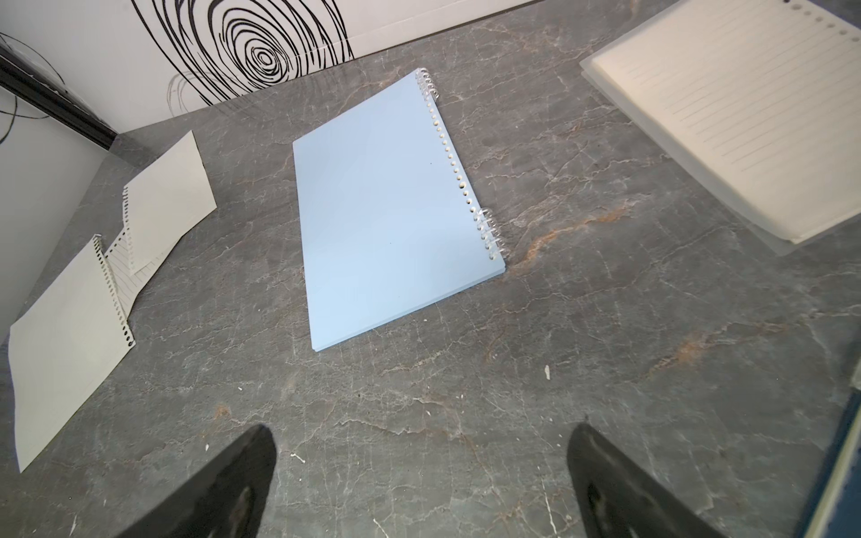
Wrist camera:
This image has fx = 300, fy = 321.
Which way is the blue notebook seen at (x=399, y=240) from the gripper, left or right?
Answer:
left
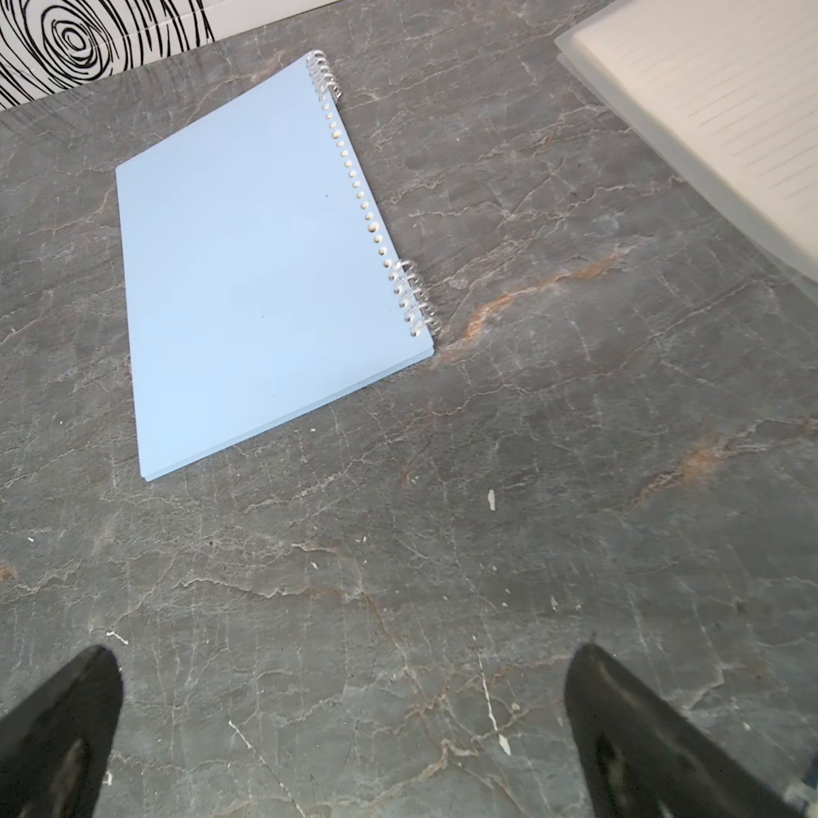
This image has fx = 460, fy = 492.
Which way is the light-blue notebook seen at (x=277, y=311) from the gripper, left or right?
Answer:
left
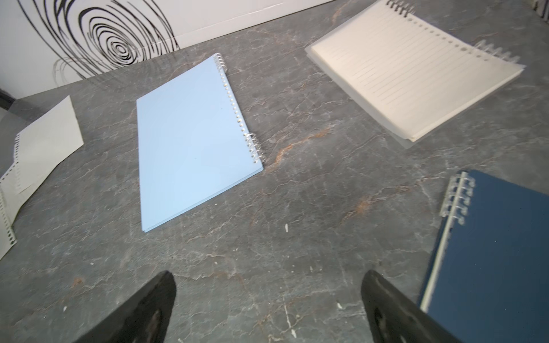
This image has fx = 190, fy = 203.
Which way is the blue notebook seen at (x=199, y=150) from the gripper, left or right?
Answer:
left
